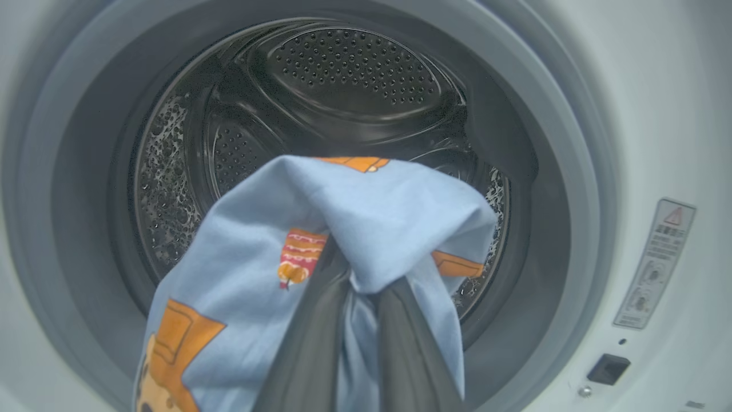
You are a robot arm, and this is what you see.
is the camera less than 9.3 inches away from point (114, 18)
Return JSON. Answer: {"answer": true}
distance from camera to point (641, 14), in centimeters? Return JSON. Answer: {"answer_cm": 11.1}
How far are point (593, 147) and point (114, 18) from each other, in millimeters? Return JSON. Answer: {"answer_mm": 214}
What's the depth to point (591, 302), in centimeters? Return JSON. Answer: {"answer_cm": 16.2}
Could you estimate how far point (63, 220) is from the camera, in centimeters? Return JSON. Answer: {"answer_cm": 14.6}
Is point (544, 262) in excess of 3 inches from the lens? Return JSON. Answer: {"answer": true}
